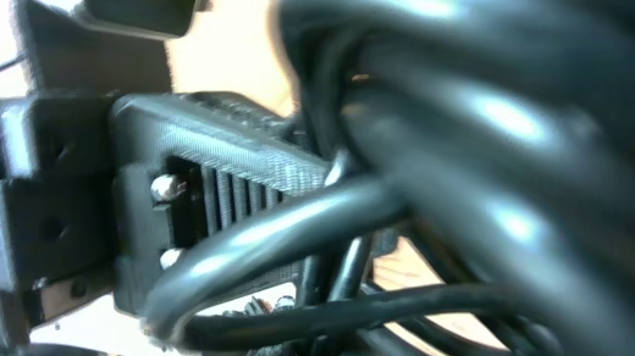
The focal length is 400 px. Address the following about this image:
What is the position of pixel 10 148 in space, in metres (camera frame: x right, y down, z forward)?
(-0.073, -0.007, 0.096)

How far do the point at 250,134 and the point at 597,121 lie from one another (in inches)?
2.91

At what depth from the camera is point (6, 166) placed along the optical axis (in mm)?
98

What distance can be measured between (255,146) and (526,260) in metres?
0.07

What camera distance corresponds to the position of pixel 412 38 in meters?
0.07

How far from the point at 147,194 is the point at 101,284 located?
1.32 inches

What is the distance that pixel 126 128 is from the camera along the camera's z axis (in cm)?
10.6

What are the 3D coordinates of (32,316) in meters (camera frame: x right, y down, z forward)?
(-0.075, 0.037, 0.106)

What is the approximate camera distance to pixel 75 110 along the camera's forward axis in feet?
0.33

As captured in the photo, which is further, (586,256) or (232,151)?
(232,151)

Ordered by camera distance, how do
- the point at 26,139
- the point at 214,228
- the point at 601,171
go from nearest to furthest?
the point at 601,171 → the point at 26,139 → the point at 214,228

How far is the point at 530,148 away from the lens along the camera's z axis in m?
0.06

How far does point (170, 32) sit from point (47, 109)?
4.9 cm

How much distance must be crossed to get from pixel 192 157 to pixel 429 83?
6.4 centimetres

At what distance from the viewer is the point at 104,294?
0.12m

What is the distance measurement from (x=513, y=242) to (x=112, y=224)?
102 millimetres

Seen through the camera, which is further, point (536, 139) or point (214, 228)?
point (214, 228)

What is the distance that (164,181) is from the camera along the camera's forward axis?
0.347 ft

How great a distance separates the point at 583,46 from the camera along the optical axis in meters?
0.06

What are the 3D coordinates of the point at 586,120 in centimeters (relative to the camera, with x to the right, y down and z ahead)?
(4.2, -0.9, 6.0)

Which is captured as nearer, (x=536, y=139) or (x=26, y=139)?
(x=536, y=139)

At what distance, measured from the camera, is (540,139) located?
0.06 meters

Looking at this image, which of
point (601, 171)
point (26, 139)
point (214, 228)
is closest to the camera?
point (601, 171)
